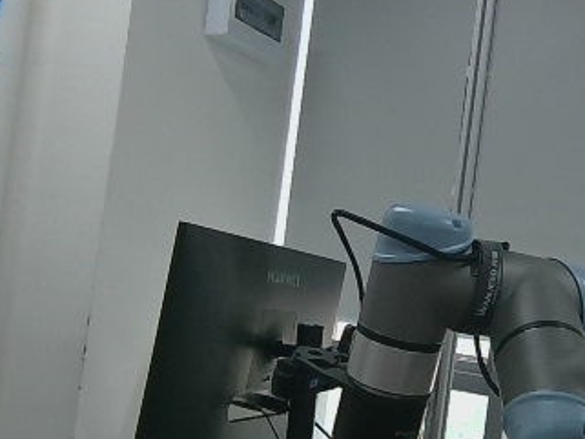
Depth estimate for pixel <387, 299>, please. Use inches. 26.3 inches.
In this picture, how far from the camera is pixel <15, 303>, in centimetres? 255.7 centimetres.
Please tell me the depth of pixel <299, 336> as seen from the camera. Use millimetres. 1267 millimetres.
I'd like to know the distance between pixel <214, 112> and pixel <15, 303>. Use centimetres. 84.6 centimetres.
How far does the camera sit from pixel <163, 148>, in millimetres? 2621 millimetres.
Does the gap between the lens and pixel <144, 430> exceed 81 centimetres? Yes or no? Yes.
